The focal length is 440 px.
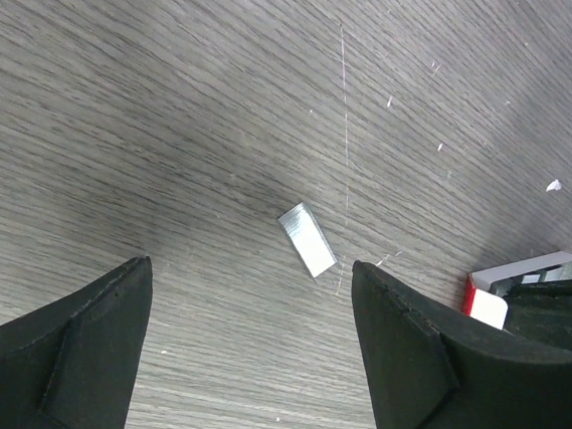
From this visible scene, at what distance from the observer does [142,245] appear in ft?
0.487

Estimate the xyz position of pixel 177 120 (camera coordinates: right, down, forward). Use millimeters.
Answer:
(-35, -30, 138)

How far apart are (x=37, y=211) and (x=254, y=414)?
13.6cm

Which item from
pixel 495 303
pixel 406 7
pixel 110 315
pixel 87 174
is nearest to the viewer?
pixel 110 315

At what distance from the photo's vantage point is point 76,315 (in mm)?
91

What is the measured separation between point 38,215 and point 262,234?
0.078m

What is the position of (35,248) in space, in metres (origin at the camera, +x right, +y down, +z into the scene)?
(-0.080, 0.011, 0.134)

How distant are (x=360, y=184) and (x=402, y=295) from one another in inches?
2.93

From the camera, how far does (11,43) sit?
0.366 ft

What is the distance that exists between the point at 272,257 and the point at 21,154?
95 millimetres

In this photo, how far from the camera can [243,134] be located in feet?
0.488

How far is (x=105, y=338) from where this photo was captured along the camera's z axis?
102 mm

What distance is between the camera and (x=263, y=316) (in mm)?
183

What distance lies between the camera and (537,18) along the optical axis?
182mm

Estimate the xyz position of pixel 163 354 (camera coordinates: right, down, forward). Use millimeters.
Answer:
(-49, 56, 169)

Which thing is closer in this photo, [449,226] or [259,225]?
[259,225]

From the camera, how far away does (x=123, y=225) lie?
0.469 feet

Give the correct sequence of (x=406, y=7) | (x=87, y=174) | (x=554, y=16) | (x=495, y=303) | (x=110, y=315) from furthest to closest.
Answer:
(x=495, y=303)
(x=554, y=16)
(x=406, y=7)
(x=87, y=174)
(x=110, y=315)

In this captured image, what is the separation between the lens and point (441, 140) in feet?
0.610

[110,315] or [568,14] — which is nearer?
[110,315]

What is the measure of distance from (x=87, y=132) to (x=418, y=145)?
0.414 feet

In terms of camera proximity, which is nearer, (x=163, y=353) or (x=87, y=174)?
(x=87, y=174)
